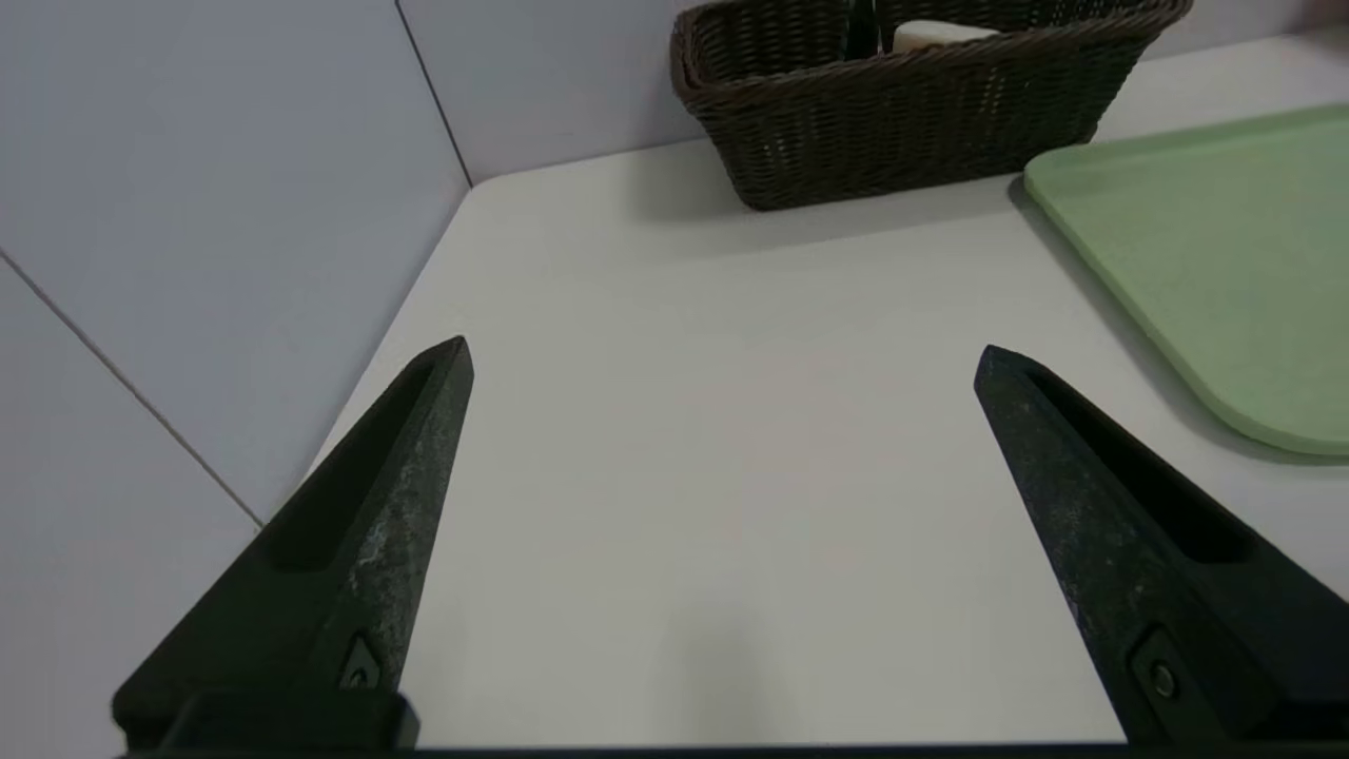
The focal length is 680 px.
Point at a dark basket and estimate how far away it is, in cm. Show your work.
Location: (896, 116)
Opposite edges: (684, 105), (1108, 105)
Size in pixels = 1108 - 684 = 424 px
Actual size ≈ 25.6 cm
Distance from the camera = focal length * actual size / size in pixels = 680 * 25.6 / 424 = 41.1 cm
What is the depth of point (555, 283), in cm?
45.6
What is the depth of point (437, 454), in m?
0.101
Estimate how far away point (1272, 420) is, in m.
0.265
